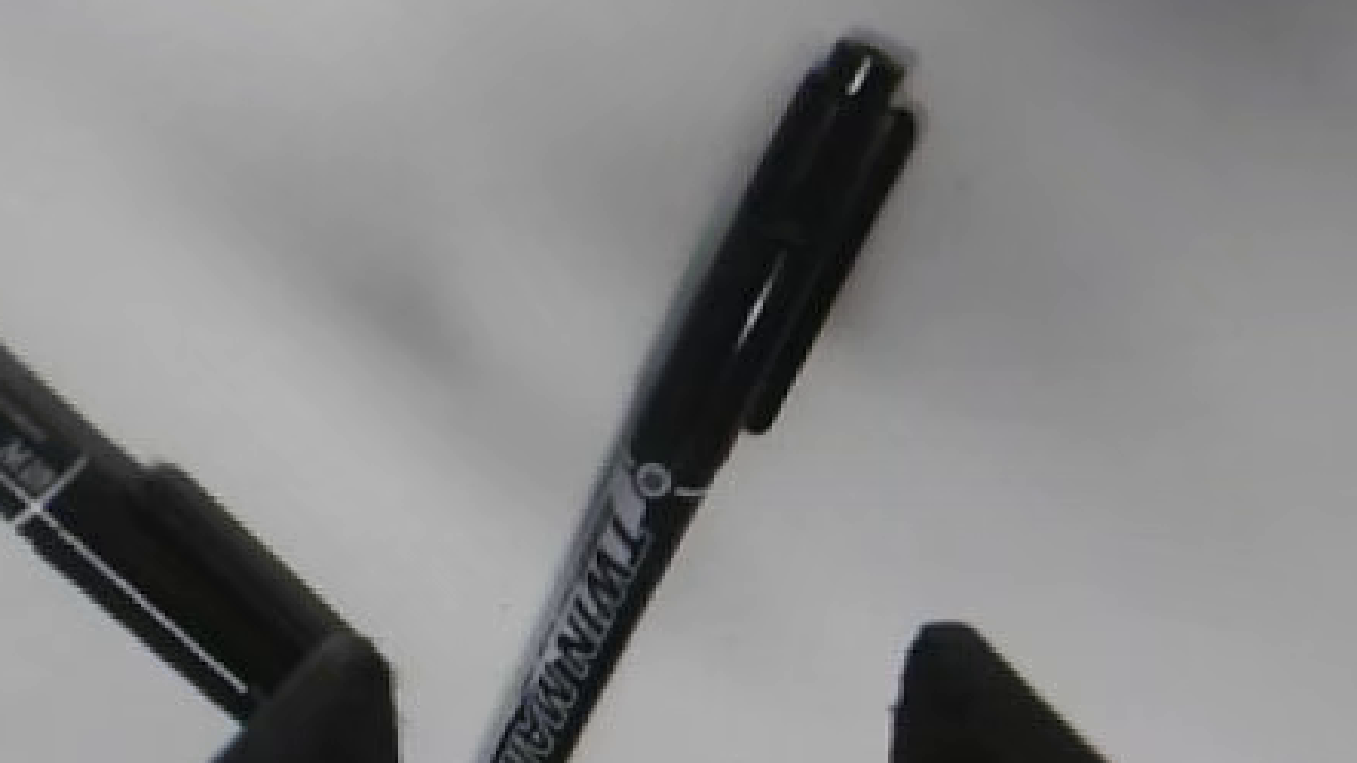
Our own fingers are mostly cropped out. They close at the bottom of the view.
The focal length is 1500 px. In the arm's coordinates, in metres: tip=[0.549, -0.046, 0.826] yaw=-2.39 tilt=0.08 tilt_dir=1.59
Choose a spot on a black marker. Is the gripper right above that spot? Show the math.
Black marker: pixel (666, 519)
Spot straight below the gripper: (670, 467)
Gap right in the image ~ 0.000 m
Gap up in the image ~ -0.006 m
Image right, in the arm's axes = (cos(yaw), sin(yaw)) = (cos(-2.39), sin(-2.39)) = (-0.731, -0.683)
Image up, in the arm's axes = (-sin(yaw), cos(yaw)) = (0.683, -0.731)
Move = gap right * image right + gap up * image up = 0.000 * (-0.731, -0.683) + (-0.006) * (0.683, -0.731) = (-0.004, 0.004) m
Goal = tip + move = (0.549, -0.046) + (-0.004, 0.004) = (0.545, -0.042) m
Distance to move = sqrt((-0.004)**2 + 0.004**2) = 0.006 m
Lined up (within 0.02 m)? 0.006 < 0.02, so yes
